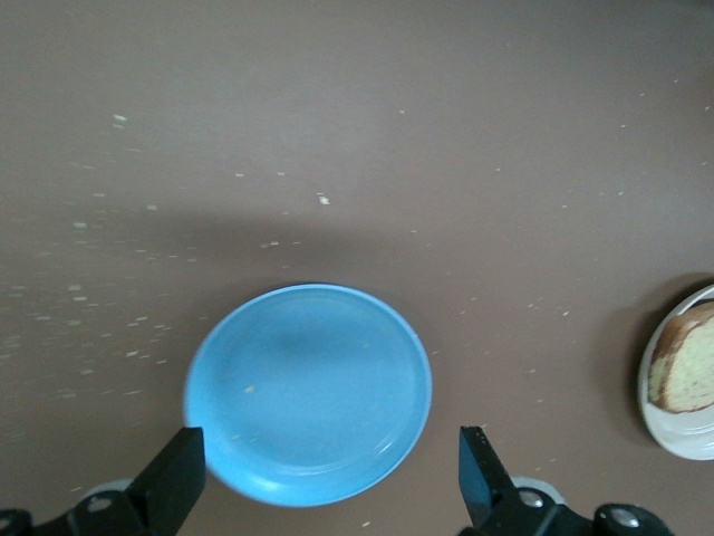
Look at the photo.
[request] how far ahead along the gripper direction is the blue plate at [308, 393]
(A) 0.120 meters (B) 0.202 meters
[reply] (B)
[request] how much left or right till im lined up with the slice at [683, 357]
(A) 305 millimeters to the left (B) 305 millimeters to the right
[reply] (B)
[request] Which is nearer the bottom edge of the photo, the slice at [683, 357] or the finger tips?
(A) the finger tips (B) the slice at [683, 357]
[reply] (A)
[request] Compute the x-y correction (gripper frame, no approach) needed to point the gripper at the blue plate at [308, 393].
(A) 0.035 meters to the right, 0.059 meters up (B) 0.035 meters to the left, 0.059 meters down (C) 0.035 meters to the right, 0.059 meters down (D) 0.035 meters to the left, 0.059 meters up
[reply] (B)
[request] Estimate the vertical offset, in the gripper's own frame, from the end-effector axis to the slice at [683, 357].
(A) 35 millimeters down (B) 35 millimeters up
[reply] (A)
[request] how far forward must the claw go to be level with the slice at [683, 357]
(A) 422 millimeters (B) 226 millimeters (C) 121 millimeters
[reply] (B)
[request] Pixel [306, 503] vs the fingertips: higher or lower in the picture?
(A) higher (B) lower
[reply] (B)
